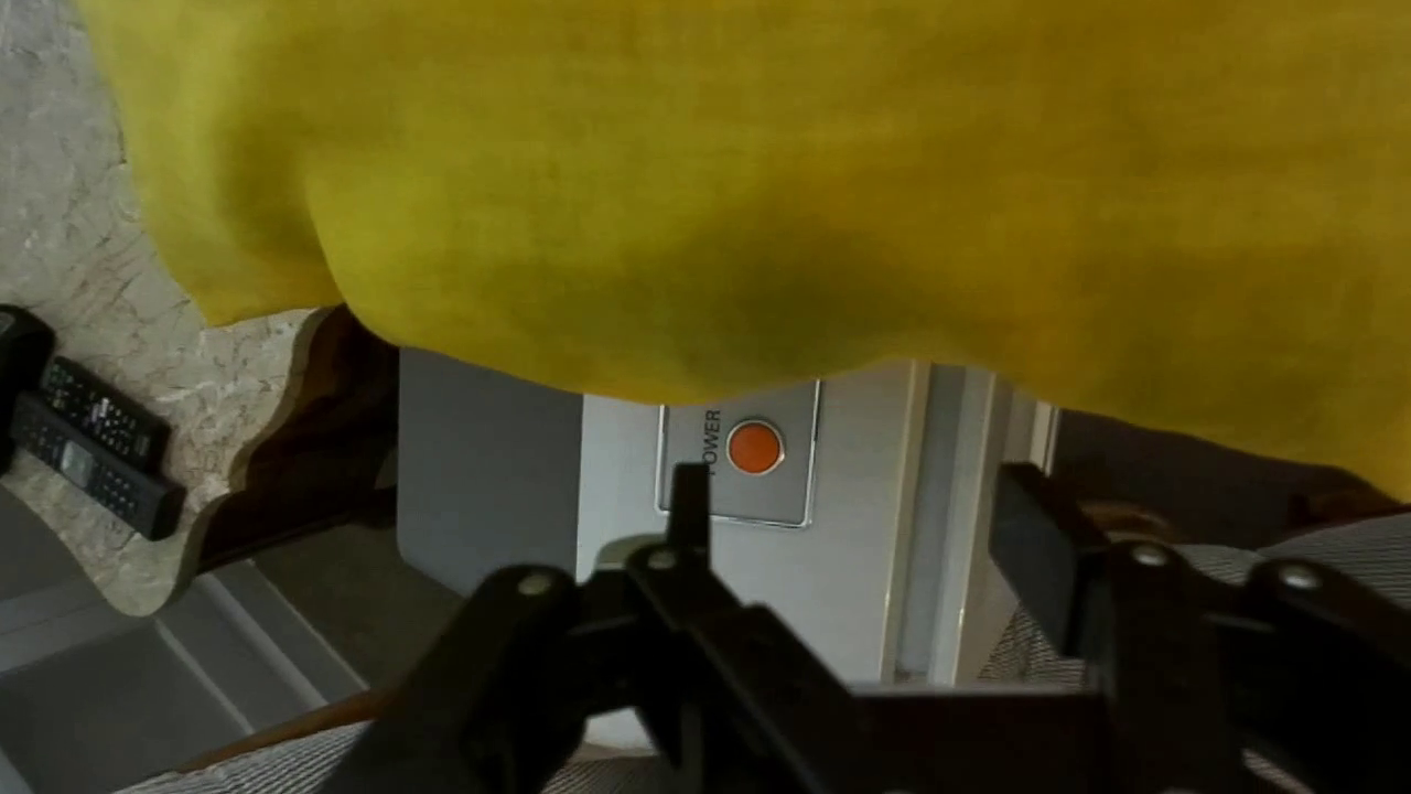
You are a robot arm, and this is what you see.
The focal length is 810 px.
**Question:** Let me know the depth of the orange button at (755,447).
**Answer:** 24.4 centimetres.

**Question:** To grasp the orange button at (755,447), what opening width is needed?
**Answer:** 1.7 centimetres.

